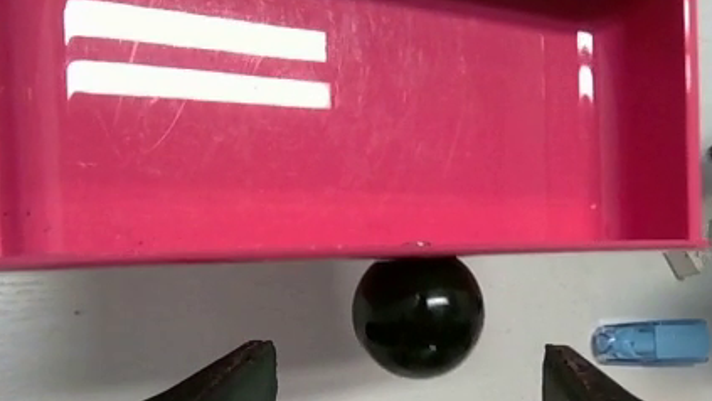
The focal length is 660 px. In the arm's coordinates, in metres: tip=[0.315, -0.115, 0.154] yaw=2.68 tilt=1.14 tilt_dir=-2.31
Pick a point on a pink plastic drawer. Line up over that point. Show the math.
Pink plastic drawer: pixel (216, 66)
Where the gripper would land: (401, 359)
Gap right in the image ≈ -0.042 m
Gap up in the image ≈ 0.069 m
Image right, in the arm's axes = (cos(yaw), sin(yaw)) = (cos(2.68), sin(2.68)) = (-0.895, 0.445)
Image up, in the arm's axes = (-sin(yaw), cos(yaw)) = (-0.445, -0.895)
Move = gap right · image right + gap up · image up = -0.042 · (-0.895, 0.445) + 0.069 · (-0.445, -0.895) = (0.007, -0.080) m
Target = tip + move = (0.315, -0.115) + (0.007, -0.080) = (0.322, -0.195) m
Distance to move = √(0.007² + (-0.080)²) = 0.080 m
Lined up before moving (within 0.02 m)? 0.080 ≥ 0.02, so no
